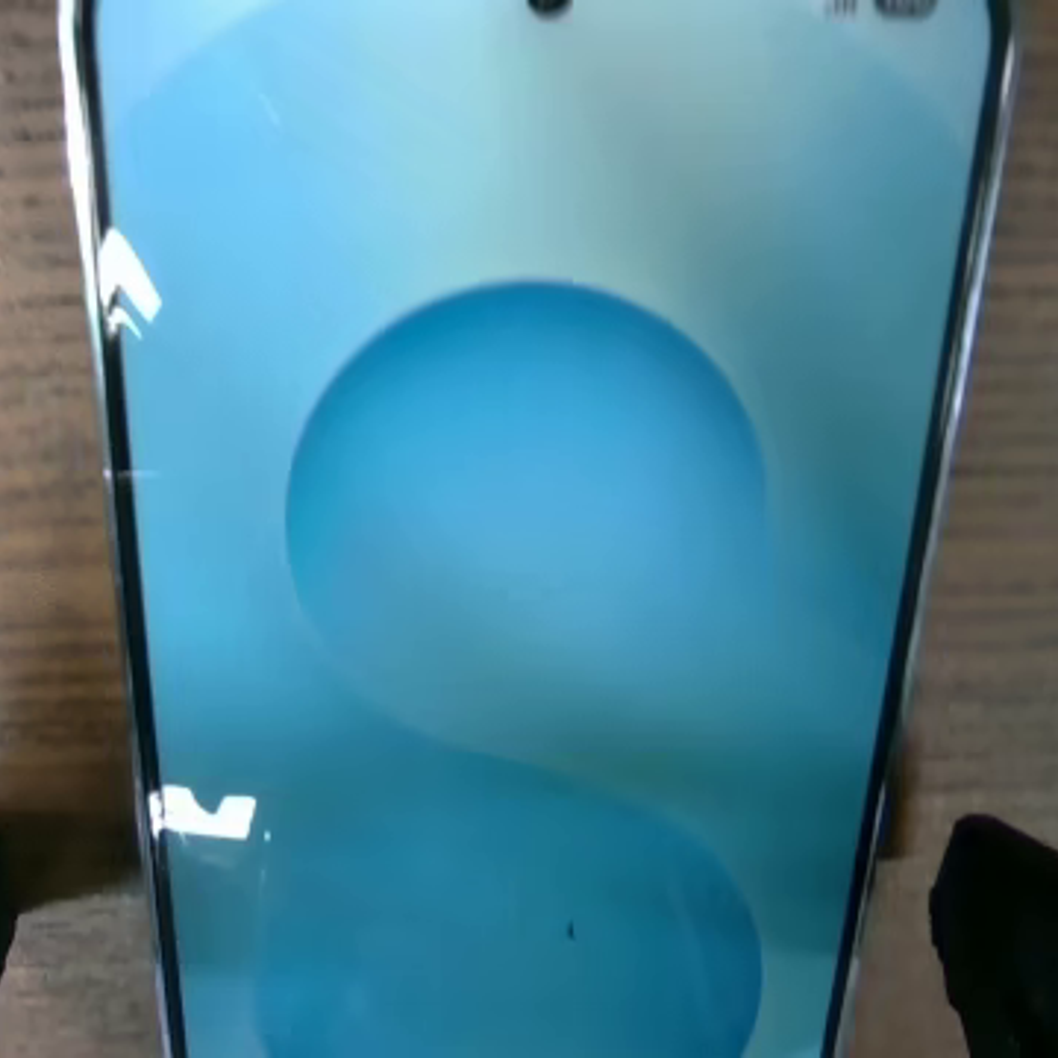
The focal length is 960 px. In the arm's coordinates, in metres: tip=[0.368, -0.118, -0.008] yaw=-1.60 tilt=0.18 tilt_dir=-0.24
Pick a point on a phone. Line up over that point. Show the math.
Phone: at (533, 254)
Where the gripper would land: (472, 868)
Offset right in the picture ~ 0.005 m
Offset up in the picture ~ 0.059 m
Picture right, in the arm's axes = (cos(yaw), sin(yaw)) = (cos(-1.60), sin(-1.60)) = (-0.029, -1.000)
Picture up, in the arm's axes = (-sin(yaw), cos(yaw)) = (1.000, -0.029)
Move = offset right * picture right + offset up * picture up = 0.005 * (-0.029, -1.000) + 0.059 * (1.000, -0.029) = (0.059, -0.007) m
Target = tip + move = (0.368, -0.118) + (0.059, -0.007) = (0.427, -0.125) m
Length of the move = sqrt(0.059**2 + (-0.007)**2) = 0.059 m
Already lined up (within 0.02 m)? 0.059 >= 0.02, so no
